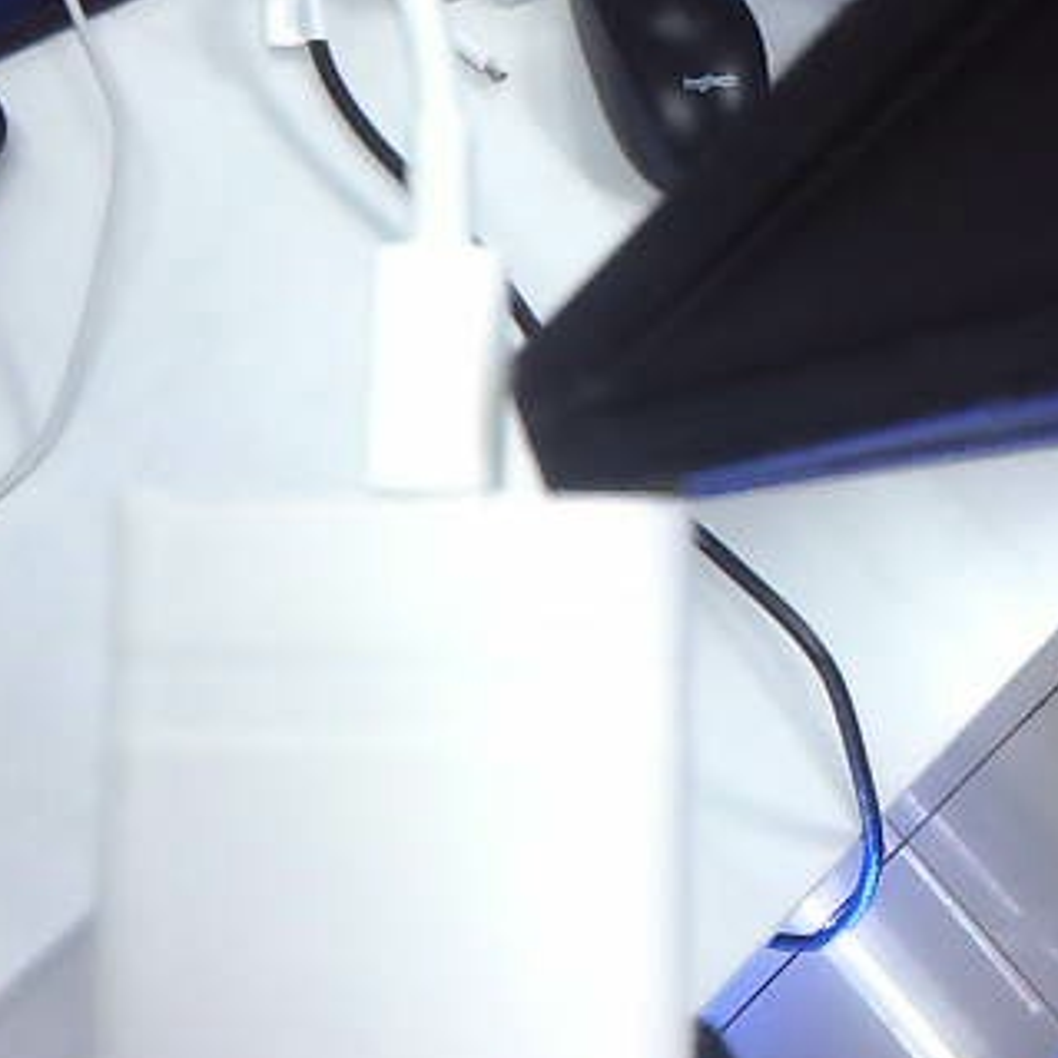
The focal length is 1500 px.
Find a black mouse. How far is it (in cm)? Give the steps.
Position in the image: (668, 34)
Endpoints: (597, 83), (754, 27)
Size in pixels = √((754 − 597)² + (83 − 27)²) = 167 px
Actual size ≈ 5.9 cm
Depth = focal length × actual size / size in pixels = 1500 × 5.9 / 167 = 53.0 cm
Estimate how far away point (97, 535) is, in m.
0.428
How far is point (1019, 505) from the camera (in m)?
0.540
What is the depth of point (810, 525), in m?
0.514
